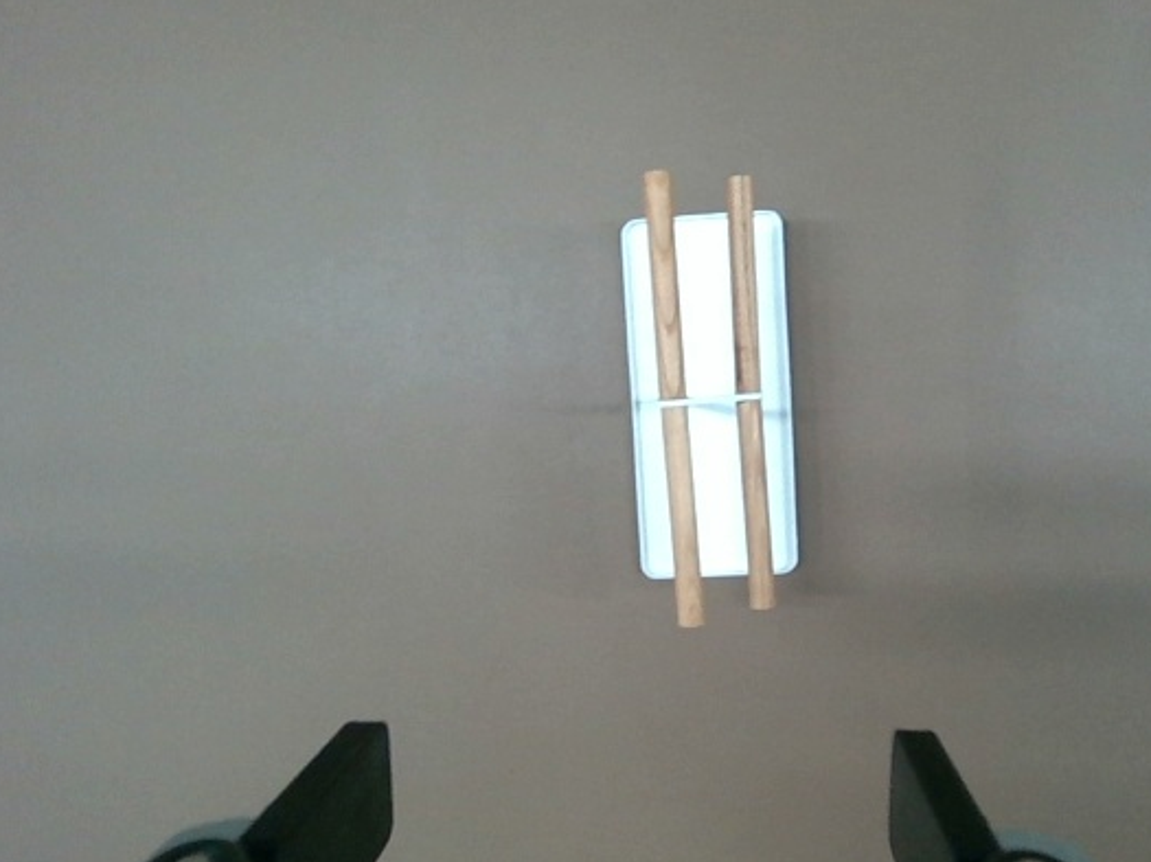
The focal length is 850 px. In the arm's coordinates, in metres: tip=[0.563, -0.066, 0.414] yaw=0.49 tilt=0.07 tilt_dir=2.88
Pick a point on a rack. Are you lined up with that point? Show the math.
Rack: pixel (711, 398)
Going straight down, the gripper lands at: (710, 529)
Gap right in the picture ≈ 0.004 m
Gap up in the picture ≈ 0.082 m
Picture right, in the arm's axes = (cos(yaw), sin(yaw)) = (cos(0.49), sin(0.49)) = (0.882, 0.471)
Picture up, in the arm's axes = (-sin(yaw), cos(yaw)) = (-0.471, 0.882)
Move = gap right · picture right + gap up · picture up = 0.004 · (0.882, 0.471) + 0.082 · (-0.471, 0.882) = (-0.035, 0.074) m
Goal = tip + move = (0.563, -0.066) + (-0.035, 0.074) = (0.528, 0.008) m
Length of the move = √((-0.035)² + 0.074²) = 0.082 m
Lined up (within 0.02 m)? 0.082 ≥ 0.02, so no
